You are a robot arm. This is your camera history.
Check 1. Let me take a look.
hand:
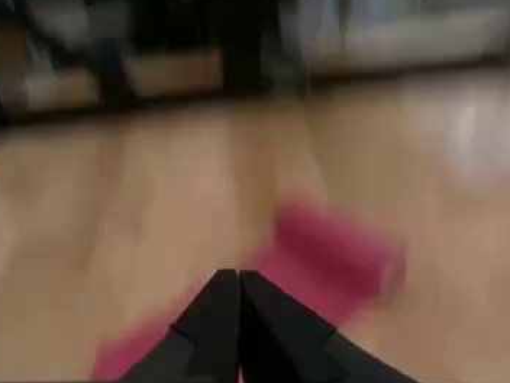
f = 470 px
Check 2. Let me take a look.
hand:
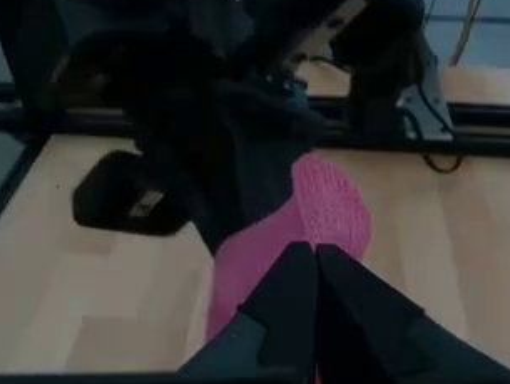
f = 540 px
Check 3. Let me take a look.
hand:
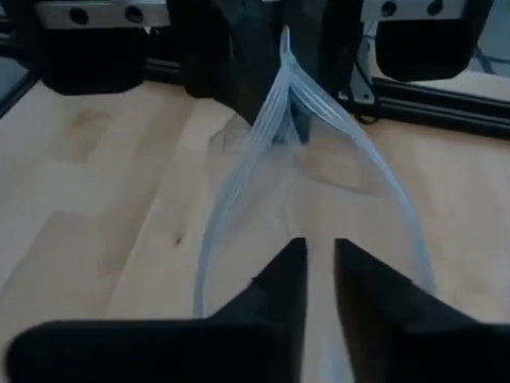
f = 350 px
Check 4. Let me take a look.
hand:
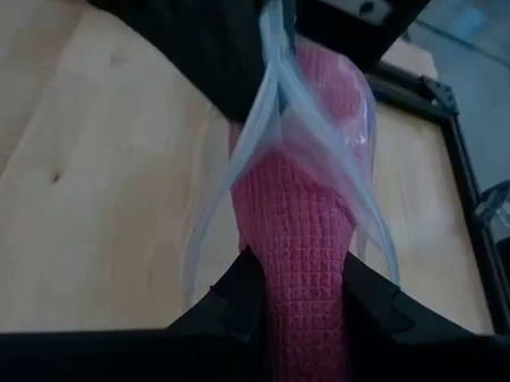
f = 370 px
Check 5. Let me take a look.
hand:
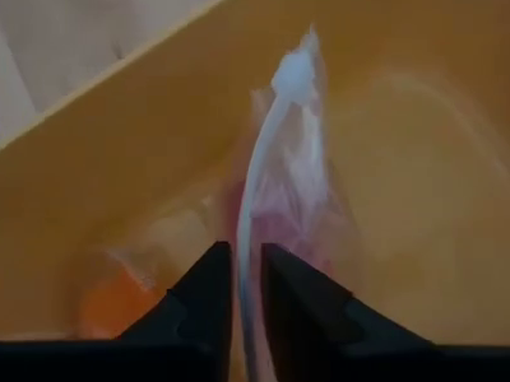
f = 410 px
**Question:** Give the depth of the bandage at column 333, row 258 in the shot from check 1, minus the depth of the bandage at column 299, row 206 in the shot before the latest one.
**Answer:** 26.9 cm

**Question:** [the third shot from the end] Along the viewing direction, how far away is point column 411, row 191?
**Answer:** 38.7 cm

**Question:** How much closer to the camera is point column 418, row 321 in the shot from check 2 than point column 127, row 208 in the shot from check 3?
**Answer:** 27.4 cm

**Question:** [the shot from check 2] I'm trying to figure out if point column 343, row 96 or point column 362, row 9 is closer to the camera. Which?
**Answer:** point column 362, row 9

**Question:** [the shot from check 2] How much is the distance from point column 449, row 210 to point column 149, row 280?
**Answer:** 28.3 cm

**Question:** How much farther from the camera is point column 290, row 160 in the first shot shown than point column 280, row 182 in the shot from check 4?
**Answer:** 40.2 cm

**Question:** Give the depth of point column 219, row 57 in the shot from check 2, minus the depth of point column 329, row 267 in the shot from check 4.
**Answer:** 12.5 cm

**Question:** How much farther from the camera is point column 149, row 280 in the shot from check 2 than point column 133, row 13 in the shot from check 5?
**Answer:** 20.4 cm

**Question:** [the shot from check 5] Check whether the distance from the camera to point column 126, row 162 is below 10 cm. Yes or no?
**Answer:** no

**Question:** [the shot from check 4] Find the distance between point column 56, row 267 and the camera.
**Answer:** 27.4 cm

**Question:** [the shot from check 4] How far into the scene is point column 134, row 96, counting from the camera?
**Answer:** 37.6 cm

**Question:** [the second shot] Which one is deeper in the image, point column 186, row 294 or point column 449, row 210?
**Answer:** point column 449, row 210

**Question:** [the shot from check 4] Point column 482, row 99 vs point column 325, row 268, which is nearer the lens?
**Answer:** point column 325, row 268

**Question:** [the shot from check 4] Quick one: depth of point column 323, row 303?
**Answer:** 8.0 cm

